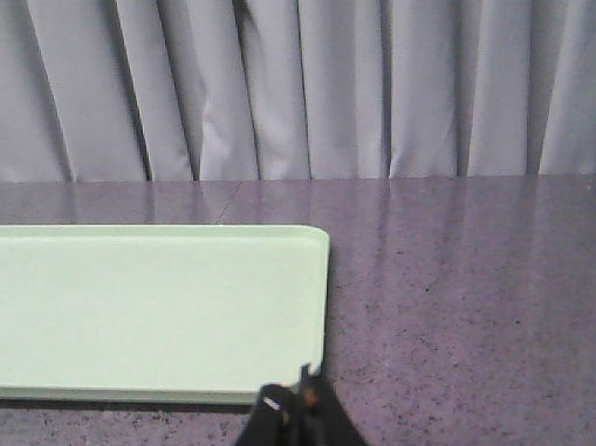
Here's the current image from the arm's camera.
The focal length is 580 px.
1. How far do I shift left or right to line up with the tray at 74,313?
5.8 in to the left
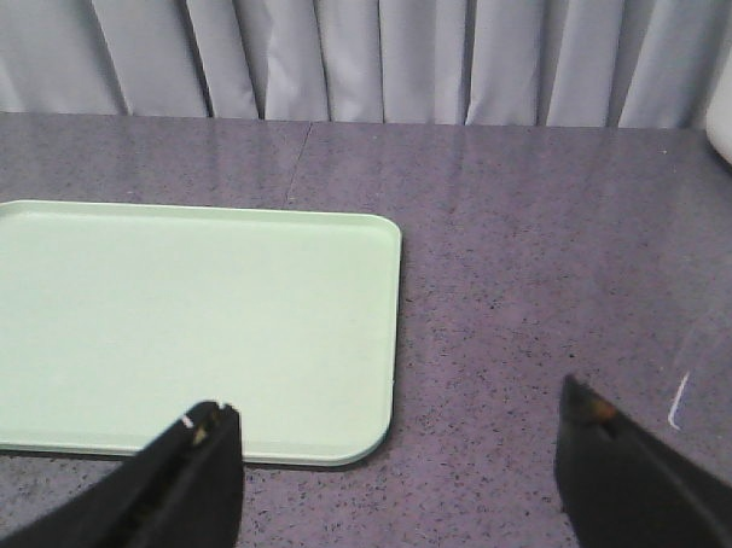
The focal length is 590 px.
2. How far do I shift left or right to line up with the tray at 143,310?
7.2 in to the left
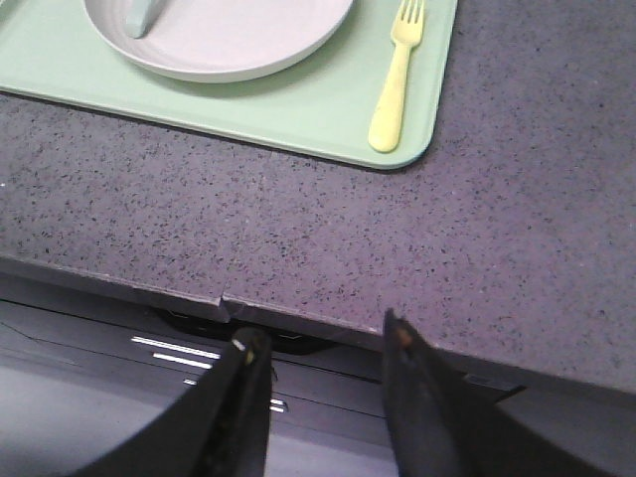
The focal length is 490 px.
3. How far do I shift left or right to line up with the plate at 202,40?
3.9 in to the left
